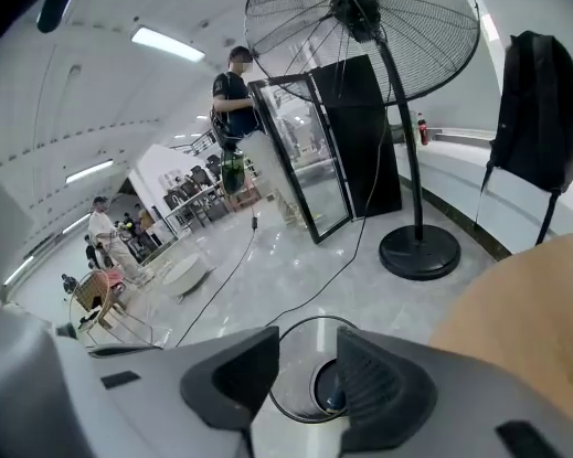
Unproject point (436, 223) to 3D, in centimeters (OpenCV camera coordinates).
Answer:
(88.6, -5.9, 77.0)

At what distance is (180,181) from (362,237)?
5.280 meters

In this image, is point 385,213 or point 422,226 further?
point 385,213

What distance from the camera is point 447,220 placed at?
2.441ft

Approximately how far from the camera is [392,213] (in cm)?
106.9

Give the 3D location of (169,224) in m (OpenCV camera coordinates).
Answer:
(-3.424, -0.200, 4.495)

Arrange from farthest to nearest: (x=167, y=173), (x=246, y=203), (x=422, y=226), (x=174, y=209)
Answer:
(x=167, y=173), (x=174, y=209), (x=246, y=203), (x=422, y=226)

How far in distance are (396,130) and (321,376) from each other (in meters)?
1.746

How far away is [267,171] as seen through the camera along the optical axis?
1.358 m

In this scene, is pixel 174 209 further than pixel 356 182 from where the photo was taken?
Yes

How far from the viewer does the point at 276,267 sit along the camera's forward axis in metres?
1.121

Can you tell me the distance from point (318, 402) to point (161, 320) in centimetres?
150.8

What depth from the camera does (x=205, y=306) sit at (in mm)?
1098

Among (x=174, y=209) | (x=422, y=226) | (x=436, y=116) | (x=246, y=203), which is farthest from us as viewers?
(x=174, y=209)

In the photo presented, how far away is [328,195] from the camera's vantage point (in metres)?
1.092

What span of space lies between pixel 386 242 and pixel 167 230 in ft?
17.982

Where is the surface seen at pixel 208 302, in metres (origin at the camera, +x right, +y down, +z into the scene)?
(-0.593, 0.530, 1.122)

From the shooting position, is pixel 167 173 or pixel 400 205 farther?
pixel 167 173

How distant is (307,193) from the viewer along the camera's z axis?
1.006m

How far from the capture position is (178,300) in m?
1.359

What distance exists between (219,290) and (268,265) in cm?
44.7

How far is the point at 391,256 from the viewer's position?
2.273 ft

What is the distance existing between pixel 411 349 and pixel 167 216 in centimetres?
560.0
